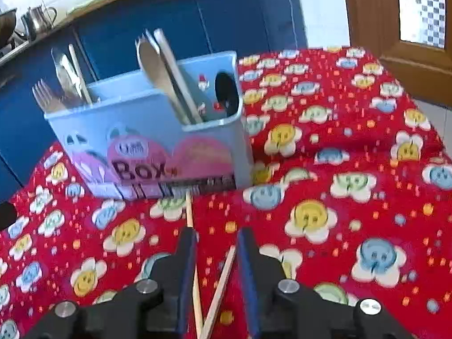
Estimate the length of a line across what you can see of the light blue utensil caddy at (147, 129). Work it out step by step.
True span ≈ 12.7 cm
Opposite edges: (138, 71), (158, 198)
Span in pixels = √((158 − 138)² + (198 − 71)²) = 129 px
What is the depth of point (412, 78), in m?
1.10
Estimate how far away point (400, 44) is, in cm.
105.1
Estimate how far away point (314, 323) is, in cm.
6.2
